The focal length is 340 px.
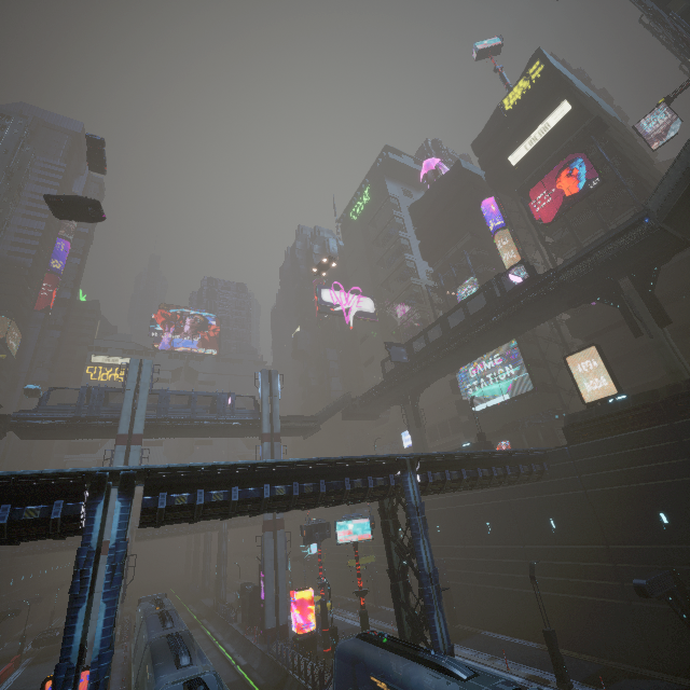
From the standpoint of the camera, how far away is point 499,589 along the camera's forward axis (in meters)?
27.0

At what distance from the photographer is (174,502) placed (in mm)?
13250

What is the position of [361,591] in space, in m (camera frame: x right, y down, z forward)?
(1.11, 16.32, 22.86)

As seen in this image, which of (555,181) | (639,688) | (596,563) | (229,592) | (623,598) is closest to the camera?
(639,688)

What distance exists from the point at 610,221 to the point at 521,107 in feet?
69.5

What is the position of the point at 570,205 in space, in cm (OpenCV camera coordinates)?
(2261, -1397, 3453)

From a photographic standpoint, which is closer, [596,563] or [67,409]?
[596,563]

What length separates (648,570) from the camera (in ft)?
63.5

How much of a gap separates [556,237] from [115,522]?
1777 inches

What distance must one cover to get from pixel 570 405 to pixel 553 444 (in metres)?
6.02

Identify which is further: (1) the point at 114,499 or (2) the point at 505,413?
(2) the point at 505,413

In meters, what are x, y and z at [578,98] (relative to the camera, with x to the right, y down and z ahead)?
(25.12, -26.51, 37.12)

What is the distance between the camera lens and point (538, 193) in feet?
124

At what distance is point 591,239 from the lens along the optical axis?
35344 millimetres

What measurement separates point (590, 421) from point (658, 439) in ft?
12.5

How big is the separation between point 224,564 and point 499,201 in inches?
2632

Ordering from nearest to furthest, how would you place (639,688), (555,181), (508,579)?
(639,688), (508,579), (555,181)

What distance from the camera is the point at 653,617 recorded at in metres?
18.9

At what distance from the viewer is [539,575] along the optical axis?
24672 millimetres

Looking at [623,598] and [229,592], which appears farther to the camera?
[229,592]

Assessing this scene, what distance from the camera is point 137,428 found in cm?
3400

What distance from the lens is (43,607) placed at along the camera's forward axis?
67.2 meters

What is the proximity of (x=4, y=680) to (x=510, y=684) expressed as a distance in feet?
143
